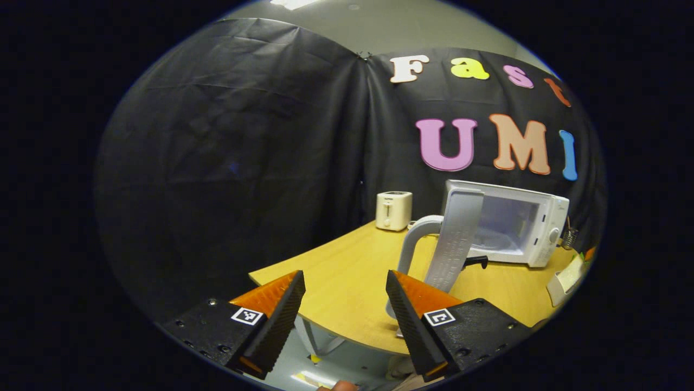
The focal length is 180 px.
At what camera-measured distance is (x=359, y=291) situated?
26.8cm

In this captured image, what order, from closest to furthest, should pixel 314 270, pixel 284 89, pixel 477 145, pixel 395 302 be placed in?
pixel 395 302, pixel 314 270, pixel 284 89, pixel 477 145

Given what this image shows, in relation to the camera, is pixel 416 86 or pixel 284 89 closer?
pixel 284 89

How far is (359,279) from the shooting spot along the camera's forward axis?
12.27 inches

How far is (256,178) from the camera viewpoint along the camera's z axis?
1.514 feet

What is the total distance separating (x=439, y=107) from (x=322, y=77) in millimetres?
588

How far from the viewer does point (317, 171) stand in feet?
2.13

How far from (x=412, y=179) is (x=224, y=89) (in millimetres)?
905

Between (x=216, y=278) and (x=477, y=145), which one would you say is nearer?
(x=216, y=278)

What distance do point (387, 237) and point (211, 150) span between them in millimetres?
629

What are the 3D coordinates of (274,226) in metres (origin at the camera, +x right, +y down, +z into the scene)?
(-0.231, 0.100, 0.516)

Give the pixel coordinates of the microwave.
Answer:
[534, 228]

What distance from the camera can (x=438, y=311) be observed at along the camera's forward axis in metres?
0.06

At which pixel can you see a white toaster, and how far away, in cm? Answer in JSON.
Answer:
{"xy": [393, 209], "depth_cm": 62.7}

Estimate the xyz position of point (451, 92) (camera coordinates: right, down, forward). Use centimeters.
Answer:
(53.2, -60.5, 59.1)

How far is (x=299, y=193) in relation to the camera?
0.59 meters

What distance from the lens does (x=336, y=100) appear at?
0.70 m

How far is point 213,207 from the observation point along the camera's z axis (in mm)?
361

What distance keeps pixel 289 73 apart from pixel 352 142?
1.602 ft
